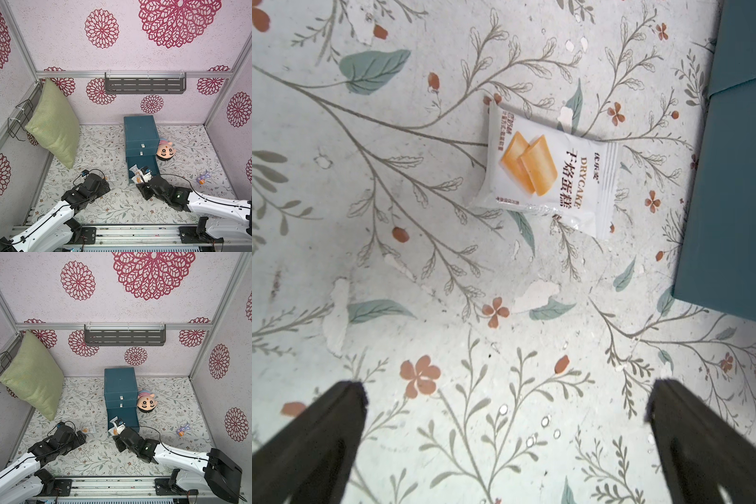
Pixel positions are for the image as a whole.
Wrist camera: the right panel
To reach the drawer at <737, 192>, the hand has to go right.
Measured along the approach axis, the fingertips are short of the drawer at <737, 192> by 12.5 cm.
